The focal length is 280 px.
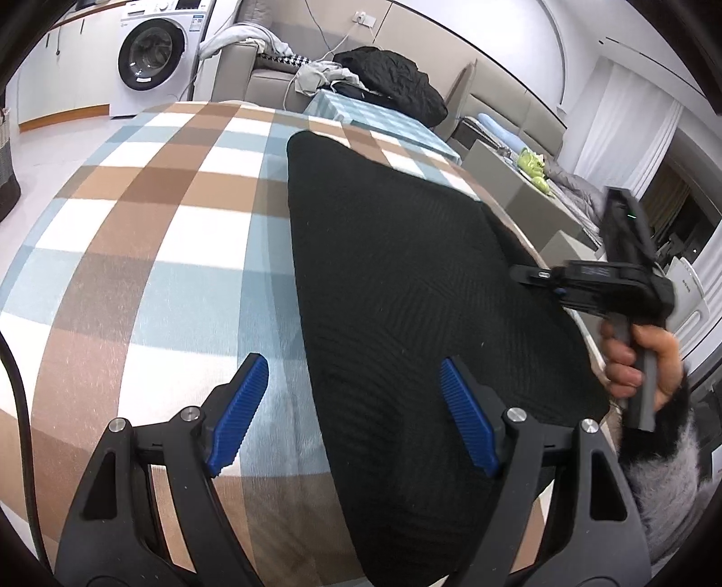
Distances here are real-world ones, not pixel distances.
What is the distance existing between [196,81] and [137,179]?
1.88m

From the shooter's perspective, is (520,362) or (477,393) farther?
(520,362)

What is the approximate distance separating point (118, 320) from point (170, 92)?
2084 mm

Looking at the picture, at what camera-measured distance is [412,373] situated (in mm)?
167

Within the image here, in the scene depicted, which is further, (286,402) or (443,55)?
(443,55)

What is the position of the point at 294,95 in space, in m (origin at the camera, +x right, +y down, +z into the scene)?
(-0.337, -1.163, 1.393)

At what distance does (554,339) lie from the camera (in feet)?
0.74

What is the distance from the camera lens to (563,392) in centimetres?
18.6

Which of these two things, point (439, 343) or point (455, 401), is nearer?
point (455, 401)

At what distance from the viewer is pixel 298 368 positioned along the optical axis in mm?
168

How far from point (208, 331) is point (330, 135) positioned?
408 mm

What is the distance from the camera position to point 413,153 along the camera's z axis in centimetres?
54.0

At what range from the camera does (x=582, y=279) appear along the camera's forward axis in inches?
7.36

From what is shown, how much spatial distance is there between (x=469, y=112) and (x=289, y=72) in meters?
2.40

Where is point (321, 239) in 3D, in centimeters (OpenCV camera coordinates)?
(-2.2, -3.6, 21.0)

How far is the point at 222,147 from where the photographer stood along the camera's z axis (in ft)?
1.00

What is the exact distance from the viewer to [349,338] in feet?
0.55
